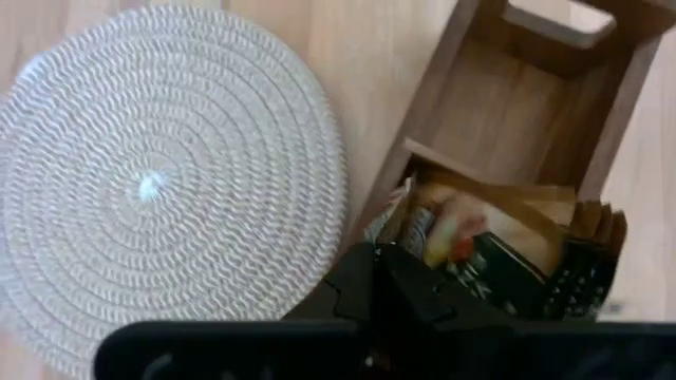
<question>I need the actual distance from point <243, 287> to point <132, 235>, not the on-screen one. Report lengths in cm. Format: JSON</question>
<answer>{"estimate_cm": 6.2}</answer>
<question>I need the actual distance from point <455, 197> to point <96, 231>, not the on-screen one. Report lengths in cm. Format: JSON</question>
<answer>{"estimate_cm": 17.1}</answer>
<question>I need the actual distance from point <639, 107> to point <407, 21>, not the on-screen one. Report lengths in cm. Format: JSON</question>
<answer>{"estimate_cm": 12.3}</answer>
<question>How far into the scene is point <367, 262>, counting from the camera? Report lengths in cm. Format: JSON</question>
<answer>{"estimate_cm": 8.4}</answer>
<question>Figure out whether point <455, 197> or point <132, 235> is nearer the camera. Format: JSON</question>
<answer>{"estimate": "point <455, 197>"}</answer>
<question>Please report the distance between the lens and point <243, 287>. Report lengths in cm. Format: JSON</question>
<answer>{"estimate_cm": 16.2}</answer>
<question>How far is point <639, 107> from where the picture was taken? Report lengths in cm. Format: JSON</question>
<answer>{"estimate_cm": 16.7}</answer>
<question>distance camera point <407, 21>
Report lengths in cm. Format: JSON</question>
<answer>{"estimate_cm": 17.6}</answer>
